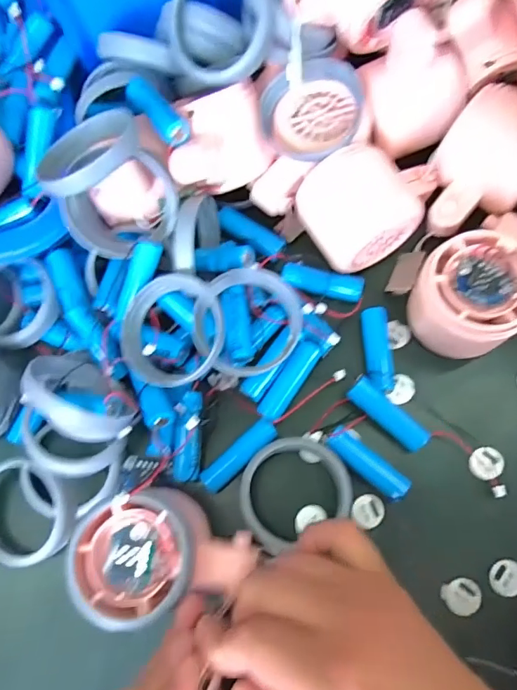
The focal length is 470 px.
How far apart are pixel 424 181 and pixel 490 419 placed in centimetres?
14.5

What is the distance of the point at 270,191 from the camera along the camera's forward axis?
285mm

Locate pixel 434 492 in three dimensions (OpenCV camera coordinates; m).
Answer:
(0.096, 0.081, 0.257)

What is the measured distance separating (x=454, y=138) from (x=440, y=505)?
0.667ft

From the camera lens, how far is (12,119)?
288 millimetres

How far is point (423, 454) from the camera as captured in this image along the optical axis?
0.857 feet

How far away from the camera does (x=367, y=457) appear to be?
258mm

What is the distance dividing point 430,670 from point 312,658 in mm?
44

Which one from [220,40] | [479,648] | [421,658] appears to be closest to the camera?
[421,658]

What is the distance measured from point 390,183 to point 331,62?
2.94 inches

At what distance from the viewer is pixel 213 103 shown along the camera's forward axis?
26.0 centimetres

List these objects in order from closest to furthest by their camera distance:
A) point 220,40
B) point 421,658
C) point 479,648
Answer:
point 421,658, point 479,648, point 220,40

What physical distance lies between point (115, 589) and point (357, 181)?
0.238 meters

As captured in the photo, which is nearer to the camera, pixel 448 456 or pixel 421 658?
pixel 421 658

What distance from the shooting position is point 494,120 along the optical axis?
25.3 centimetres

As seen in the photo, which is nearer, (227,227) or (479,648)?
(479,648)

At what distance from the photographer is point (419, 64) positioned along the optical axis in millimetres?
258

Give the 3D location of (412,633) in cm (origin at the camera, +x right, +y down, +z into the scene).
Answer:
(5.5, 10.3, 16.7)

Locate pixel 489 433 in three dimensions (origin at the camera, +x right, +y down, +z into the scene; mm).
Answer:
(130, 49, 262)

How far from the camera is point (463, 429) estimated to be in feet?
0.870

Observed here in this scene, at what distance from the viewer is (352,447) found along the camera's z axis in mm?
262

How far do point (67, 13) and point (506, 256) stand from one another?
27.8cm

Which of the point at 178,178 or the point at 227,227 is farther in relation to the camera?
the point at 227,227
